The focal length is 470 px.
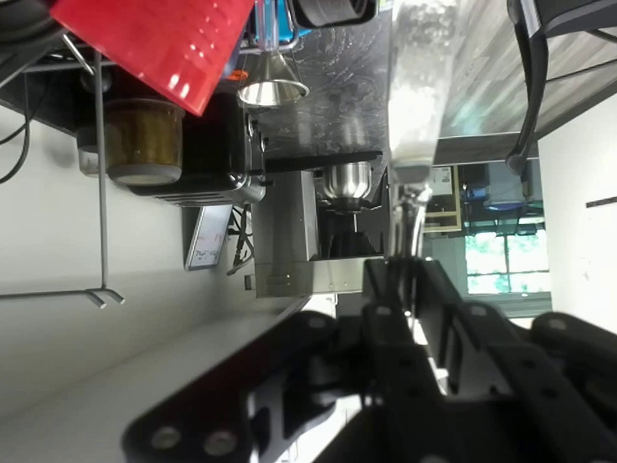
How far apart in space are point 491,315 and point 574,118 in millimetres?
4633

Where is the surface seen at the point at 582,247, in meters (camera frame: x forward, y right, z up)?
(3.845, 2.269, -0.136)

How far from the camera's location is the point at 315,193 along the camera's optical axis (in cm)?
169.9

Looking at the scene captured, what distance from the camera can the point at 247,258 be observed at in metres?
1.63

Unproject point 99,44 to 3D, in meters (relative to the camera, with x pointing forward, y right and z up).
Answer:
(0.197, -0.086, 0.077)

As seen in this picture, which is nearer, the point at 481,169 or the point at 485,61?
the point at 485,61

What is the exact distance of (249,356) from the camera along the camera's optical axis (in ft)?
0.35

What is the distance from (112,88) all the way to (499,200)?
5.09 meters

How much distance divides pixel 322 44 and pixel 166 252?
63.8cm

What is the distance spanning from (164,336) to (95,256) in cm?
34.1

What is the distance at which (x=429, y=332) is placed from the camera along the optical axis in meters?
0.15

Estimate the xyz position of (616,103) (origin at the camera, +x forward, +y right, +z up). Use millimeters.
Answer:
(3464, 2294, 952)

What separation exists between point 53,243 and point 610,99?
400.9 cm

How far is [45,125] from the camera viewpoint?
71.6 centimetres

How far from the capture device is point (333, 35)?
0.70 m

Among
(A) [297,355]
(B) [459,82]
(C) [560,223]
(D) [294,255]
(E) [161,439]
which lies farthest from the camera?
(C) [560,223]

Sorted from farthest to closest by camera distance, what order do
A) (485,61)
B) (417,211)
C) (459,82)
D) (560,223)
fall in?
(560,223) → (459,82) → (485,61) → (417,211)

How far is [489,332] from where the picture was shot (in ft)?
0.38

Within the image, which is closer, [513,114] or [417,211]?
[417,211]

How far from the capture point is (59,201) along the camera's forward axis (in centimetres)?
73.9

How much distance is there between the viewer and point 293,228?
62.28 inches

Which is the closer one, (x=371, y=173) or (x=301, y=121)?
(x=301, y=121)

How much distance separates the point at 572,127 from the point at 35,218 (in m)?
4.44
